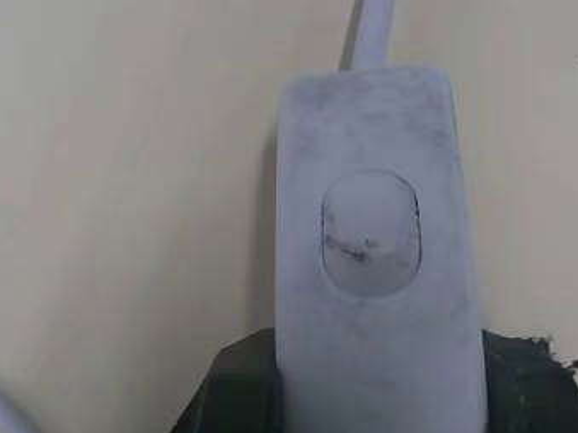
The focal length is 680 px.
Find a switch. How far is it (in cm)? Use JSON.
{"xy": [375, 292], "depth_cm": 7.8}
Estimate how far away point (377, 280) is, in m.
0.079
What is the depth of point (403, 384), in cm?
7.4
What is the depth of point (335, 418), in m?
0.075
